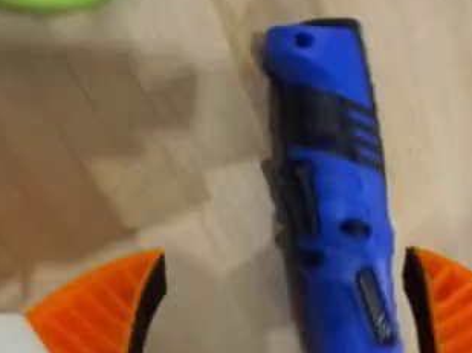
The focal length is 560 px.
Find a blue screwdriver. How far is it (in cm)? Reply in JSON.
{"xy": [329, 161], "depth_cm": 23.7}
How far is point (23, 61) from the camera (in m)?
0.192
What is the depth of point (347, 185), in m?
0.242
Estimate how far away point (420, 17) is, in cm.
28.5
